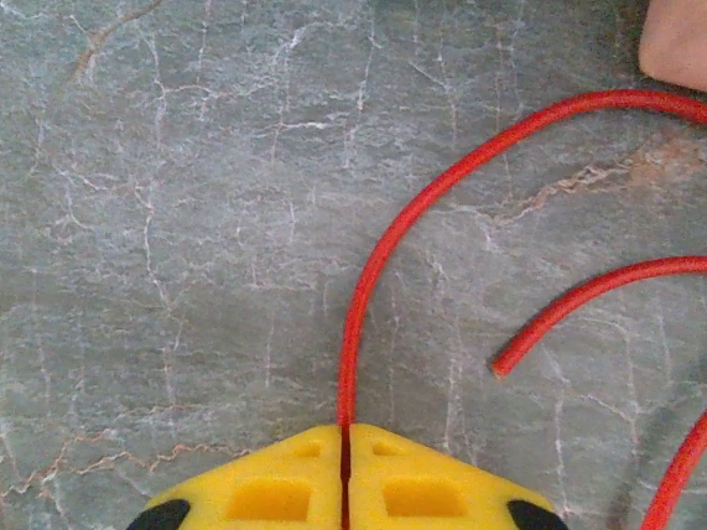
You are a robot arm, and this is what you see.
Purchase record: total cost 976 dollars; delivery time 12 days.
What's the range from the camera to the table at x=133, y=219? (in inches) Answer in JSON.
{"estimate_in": 4.0}
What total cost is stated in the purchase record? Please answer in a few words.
976 dollars
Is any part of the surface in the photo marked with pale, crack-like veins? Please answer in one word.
Yes
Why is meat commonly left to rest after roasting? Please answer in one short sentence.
Resting helps the meat retain its juices when it is carved.
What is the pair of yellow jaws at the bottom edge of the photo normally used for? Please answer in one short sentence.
They are normally used for gripping and holding objects.
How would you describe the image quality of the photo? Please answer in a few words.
Somewhat grainy, with visible noise.
